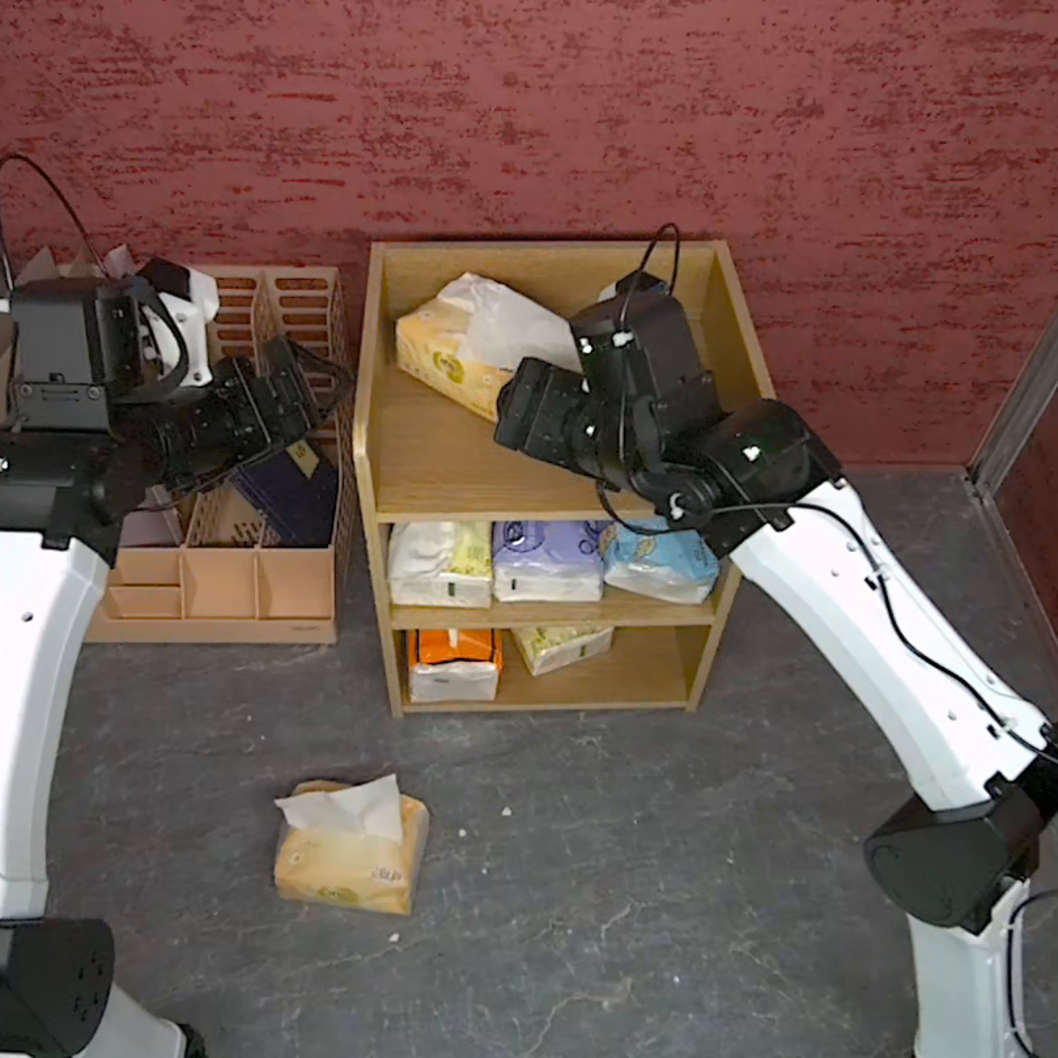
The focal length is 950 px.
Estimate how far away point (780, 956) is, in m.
0.855
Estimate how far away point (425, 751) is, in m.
0.982
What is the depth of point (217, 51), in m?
0.868
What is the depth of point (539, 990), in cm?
83.2
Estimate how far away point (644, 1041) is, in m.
0.805
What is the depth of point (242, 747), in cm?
98.0
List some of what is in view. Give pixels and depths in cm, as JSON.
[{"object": "yellow-green tissue pack", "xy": [432, 561], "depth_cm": 83.9}, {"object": "purple tissue pack", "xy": [536, 561], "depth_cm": 85.4}, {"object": "orange white tissue box", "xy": [450, 666], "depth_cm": 94.3}, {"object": "small green yellow tissue pack", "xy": [574, 644], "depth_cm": 98.9}, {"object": "dark blue book", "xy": [296, 508], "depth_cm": 108.5}]
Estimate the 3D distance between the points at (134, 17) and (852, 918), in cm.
104.2
